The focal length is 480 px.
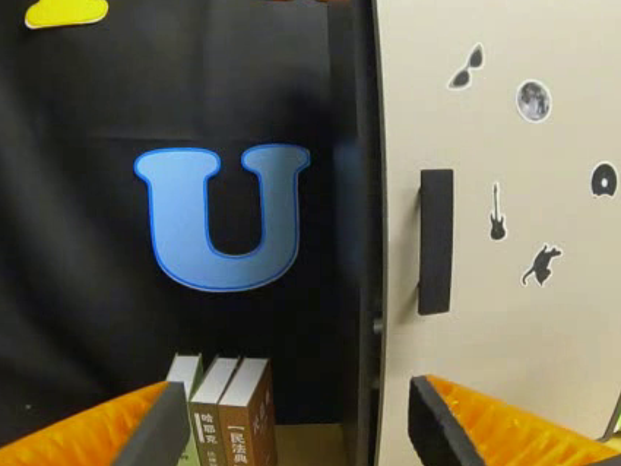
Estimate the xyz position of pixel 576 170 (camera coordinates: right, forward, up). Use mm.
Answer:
(289, 444, 67)

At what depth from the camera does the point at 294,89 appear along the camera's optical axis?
0.835 m

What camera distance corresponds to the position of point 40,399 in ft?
2.702

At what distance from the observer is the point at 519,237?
0.452 meters

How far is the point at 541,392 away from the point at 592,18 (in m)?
0.505

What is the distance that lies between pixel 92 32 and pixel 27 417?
3.037ft

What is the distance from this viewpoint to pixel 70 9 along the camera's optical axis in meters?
0.722

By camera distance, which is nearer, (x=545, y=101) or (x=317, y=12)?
(x=545, y=101)

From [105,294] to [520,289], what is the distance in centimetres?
71.7

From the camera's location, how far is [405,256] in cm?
44.4

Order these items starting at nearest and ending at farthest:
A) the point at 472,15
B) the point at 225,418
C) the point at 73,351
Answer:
the point at 472,15 → the point at 225,418 → the point at 73,351

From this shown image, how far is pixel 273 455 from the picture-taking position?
28.66 inches

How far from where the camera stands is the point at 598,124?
0.437 meters

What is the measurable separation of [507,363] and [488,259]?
0.148 meters

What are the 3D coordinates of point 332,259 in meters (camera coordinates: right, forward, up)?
(0.042, 0.894, -0.058)

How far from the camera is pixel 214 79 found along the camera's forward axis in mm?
810

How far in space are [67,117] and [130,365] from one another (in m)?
0.568

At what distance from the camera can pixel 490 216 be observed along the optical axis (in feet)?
1.460

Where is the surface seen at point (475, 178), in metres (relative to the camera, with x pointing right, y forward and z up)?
(0.163, 0.436, 0.056)

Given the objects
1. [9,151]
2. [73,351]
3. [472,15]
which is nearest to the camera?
[472,15]

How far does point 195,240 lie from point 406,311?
1.661 ft

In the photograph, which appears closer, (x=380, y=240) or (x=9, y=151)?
(x=380, y=240)
